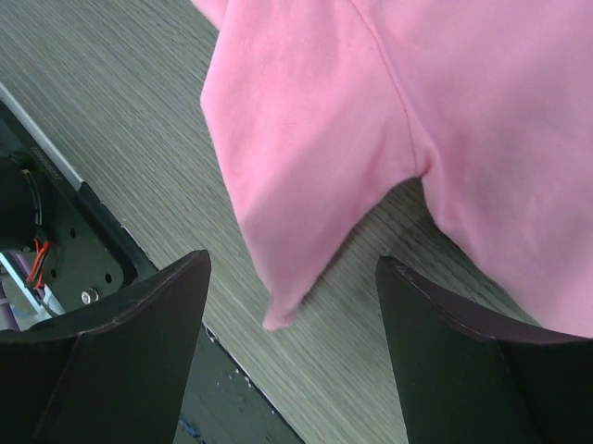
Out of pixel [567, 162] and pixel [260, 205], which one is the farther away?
pixel [260, 205]
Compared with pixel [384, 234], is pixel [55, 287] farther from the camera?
Yes
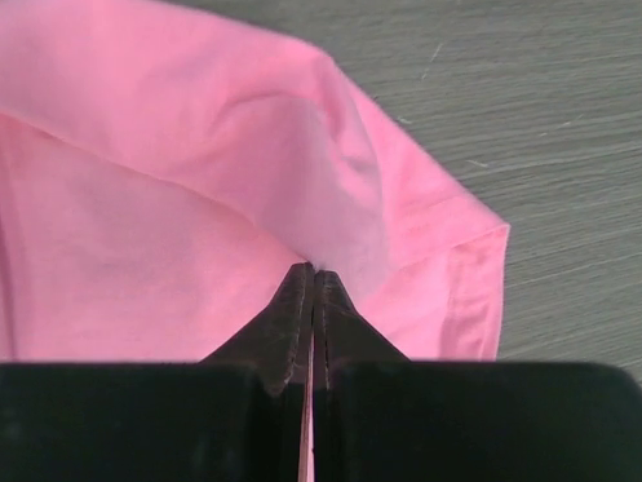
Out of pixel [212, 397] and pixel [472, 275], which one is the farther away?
pixel [472, 275]
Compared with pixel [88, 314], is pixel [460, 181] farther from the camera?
Yes
